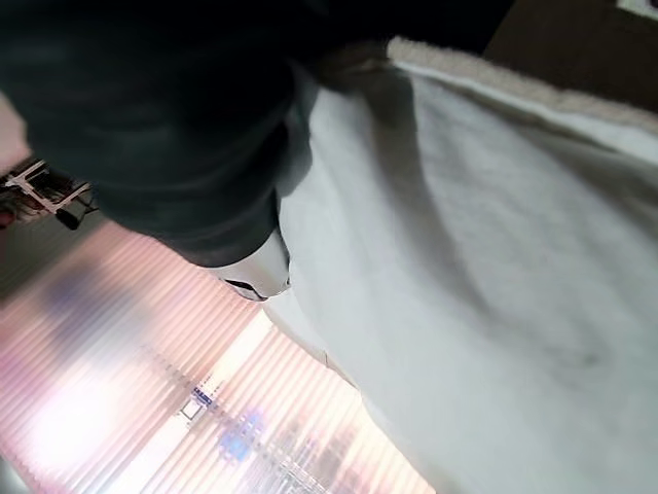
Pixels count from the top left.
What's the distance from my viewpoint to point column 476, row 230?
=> 8.8 cm
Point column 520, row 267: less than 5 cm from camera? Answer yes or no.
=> no
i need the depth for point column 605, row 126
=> 7.6 cm
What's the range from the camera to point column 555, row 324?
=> 8.3 cm
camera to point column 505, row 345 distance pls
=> 8.8 cm
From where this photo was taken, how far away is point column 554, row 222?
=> 8.2 cm
